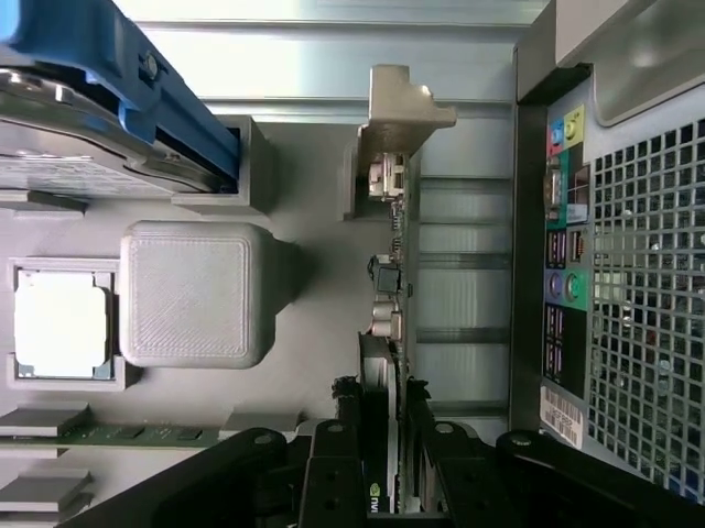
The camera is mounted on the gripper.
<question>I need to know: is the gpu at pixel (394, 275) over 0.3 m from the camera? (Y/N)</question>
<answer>N</answer>
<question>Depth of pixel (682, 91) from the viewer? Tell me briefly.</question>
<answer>0.126 m, roughly.</answer>
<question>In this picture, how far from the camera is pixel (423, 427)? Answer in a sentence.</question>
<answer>Its depth is about 0.113 m.</answer>
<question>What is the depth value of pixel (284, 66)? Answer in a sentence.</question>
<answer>Pixel (284, 66) sits about 0.223 m away.</answer>
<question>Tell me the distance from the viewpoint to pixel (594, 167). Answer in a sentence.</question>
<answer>The camera is 0.169 m from pixel (594, 167).</answer>
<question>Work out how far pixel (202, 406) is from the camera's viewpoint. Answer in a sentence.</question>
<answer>Its depth is about 0.222 m.</answer>
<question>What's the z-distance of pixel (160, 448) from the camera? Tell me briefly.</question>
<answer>Estimated at 0.201 m.</answer>
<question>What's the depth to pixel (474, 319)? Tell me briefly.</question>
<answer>0.228 m.</answer>
